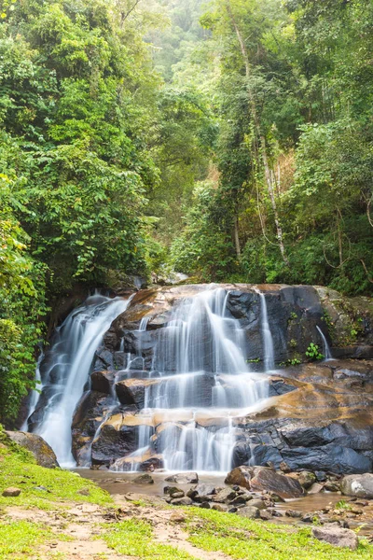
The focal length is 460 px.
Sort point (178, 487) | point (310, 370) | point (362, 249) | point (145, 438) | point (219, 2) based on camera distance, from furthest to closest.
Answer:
point (219, 2)
point (362, 249)
point (310, 370)
point (145, 438)
point (178, 487)

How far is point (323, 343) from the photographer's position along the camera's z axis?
1436 cm

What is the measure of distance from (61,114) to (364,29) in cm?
1022

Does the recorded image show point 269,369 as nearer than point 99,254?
Yes

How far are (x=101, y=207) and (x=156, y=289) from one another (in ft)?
11.5

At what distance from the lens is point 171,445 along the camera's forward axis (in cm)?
1051

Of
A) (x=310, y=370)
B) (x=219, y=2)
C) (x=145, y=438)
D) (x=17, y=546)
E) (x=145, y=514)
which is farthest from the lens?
(x=219, y=2)

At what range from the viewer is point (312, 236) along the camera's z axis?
17594mm

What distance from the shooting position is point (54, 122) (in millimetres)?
16641

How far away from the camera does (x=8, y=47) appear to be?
1538 centimetres

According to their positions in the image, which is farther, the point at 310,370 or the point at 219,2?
the point at 219,2

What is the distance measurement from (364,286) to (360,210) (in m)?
2.93

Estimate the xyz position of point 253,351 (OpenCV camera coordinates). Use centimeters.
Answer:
(200, 214, 1380)

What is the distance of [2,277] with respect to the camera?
5.84 metres

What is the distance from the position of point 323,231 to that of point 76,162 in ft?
31.2

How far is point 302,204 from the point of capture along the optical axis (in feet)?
52.9

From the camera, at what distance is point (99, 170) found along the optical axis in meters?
14.7

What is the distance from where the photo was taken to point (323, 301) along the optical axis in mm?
15062

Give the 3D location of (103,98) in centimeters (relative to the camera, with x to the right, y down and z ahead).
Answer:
(-309, -680, 1723)

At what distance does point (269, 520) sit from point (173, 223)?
26.1 meters

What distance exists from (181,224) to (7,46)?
17460 mm

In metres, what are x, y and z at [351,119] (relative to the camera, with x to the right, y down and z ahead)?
(5.23, -5.08, 14.60)

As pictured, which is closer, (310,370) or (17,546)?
(17,546)
